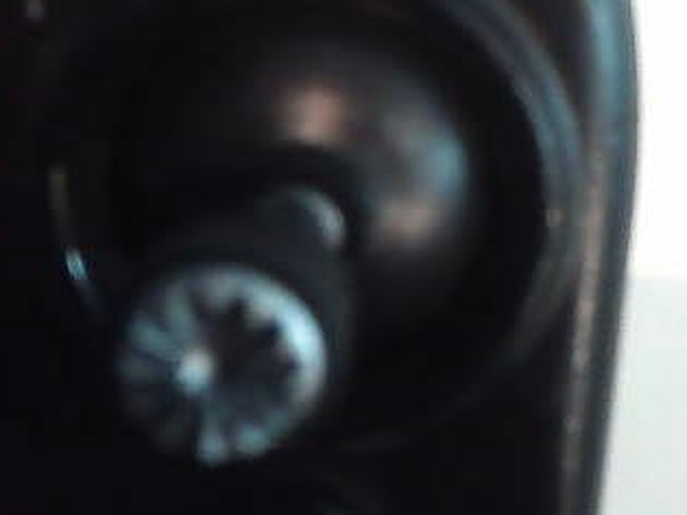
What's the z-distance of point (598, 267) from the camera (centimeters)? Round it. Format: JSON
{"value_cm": 6}
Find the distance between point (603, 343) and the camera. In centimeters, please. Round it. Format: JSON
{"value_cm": 7}
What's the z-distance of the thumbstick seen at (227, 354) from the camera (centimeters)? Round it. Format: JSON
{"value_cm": 6}
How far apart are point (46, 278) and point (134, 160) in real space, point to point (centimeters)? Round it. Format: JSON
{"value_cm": 1}
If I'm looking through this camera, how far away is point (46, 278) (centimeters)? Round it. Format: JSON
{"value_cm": 7}
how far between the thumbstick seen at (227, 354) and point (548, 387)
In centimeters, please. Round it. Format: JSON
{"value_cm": 2}
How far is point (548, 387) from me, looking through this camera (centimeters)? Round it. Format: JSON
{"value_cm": 7}
